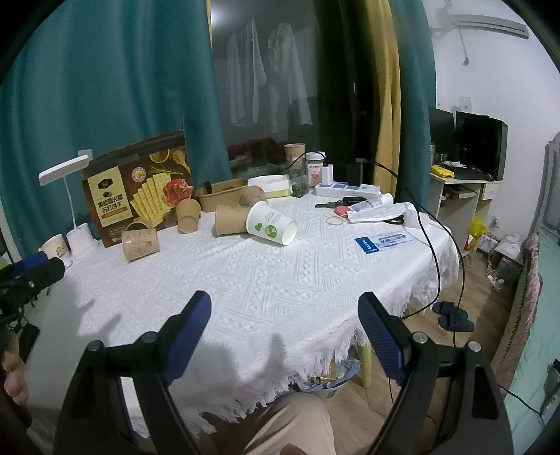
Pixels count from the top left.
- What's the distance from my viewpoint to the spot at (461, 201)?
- around 1050 millimeters
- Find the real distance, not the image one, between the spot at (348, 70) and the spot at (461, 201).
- around 1086 millimeters
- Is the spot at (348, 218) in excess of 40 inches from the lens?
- no
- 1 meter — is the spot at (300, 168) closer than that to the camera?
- yes
